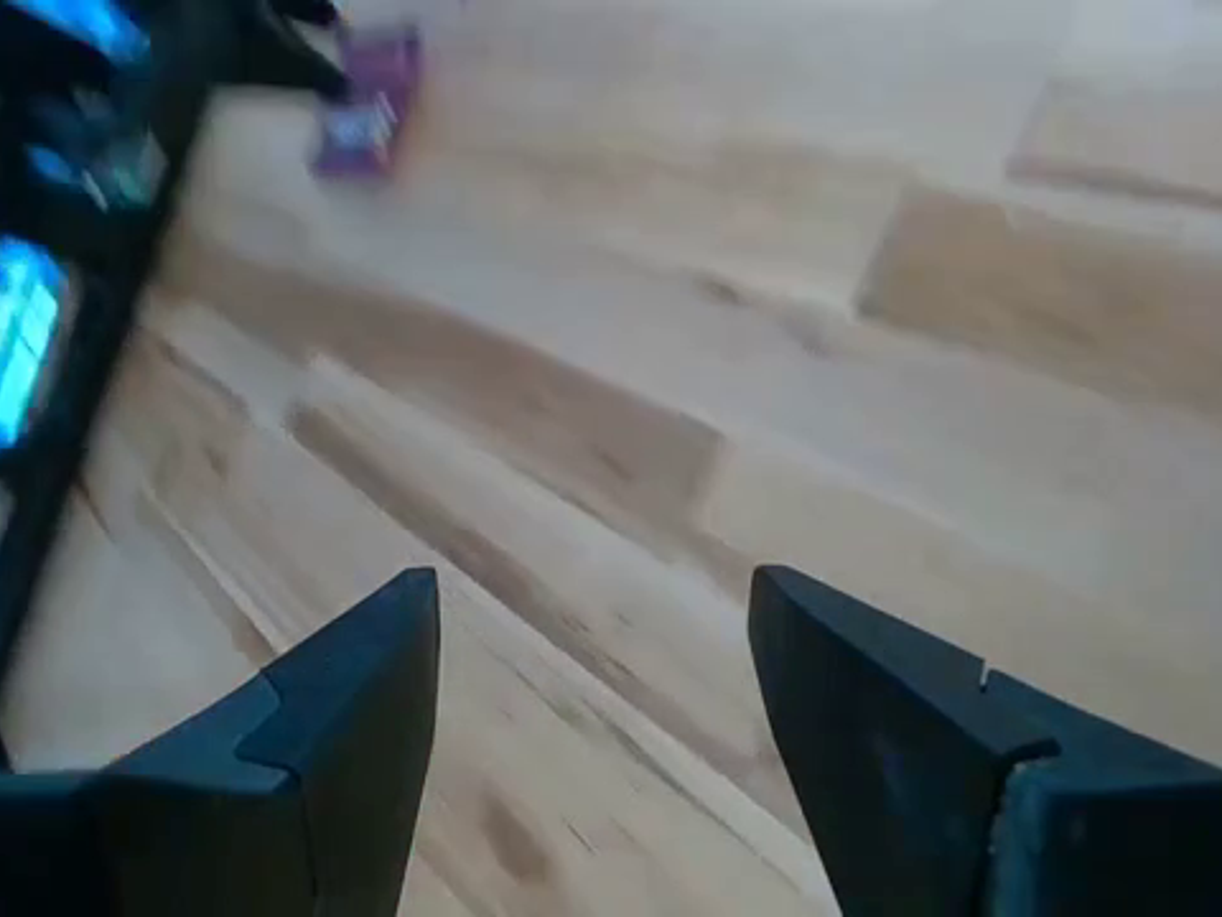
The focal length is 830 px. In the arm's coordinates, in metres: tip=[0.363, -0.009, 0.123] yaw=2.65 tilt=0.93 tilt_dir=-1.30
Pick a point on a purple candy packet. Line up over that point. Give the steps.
Purple candy packet: pixel (360, 126)
Where the gripper would land: (944, 640)
Gap right in the picture: about -0.230 m
Gap up in the picture: about 0.252 m
Picture right, in the arm's axes = (cos(yaw), sin(yaw)) = (cos(2.65), sin(2.65)) = (-0.882, 0.472)
Picture up, in the arm's axes = (-sin(yaw), cos(yaw)) = (-0.472, -0.882)
Move = gap right * picture right + gap up * picture up = -0.230 * (-0.882, 0.472) + 0.252 * (-0.472, -0.882) = (0.084, -0.331) m
New position = tip + move = (0.363, -0.009) + (0.084, -0.331) = (0.447, -0.340) m
Length of the move = sqrt(0.084^2 + (-0.331)^2) = 0.341 m
Lined up before the move (within 0.02 m)? 0.341 >= 0.02, so no
